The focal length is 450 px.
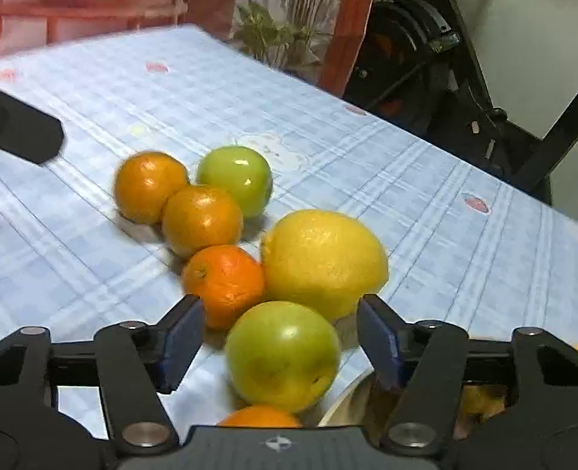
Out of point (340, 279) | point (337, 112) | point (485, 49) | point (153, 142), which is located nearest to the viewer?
point (340, 279)

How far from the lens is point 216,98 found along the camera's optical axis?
0.404 m

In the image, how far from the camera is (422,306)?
9.92 inches

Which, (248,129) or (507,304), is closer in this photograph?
(507,304)

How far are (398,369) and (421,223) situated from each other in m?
0.238

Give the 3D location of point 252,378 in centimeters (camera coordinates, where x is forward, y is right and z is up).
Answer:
(15.7, -1.3, -5.1)

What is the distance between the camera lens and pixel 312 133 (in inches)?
15.53

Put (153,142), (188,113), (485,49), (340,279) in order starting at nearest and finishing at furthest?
1. (340,279)
2. (153,142)
3. (188,113)
4. (485,49)

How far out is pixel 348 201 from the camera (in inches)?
12.56

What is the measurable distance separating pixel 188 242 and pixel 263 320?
0.072 m

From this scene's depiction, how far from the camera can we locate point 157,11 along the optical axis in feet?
2.680

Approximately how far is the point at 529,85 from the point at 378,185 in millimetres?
1013

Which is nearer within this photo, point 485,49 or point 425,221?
point 425,221

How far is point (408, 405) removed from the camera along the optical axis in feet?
0.222

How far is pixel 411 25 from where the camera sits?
41.33 inches

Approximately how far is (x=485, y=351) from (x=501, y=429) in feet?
0.108

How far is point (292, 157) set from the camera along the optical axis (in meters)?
0.350

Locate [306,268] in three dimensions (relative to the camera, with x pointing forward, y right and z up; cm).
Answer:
(19.9, 0.8, -1.5)

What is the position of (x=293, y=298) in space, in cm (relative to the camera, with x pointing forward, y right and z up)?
(20.1, 0.2, -2.8)

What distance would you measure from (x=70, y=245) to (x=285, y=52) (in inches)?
36.27

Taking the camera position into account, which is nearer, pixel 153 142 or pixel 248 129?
pixel 153 142

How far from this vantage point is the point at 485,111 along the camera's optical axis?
0.760 metres

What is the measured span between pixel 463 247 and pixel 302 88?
262 millimetres
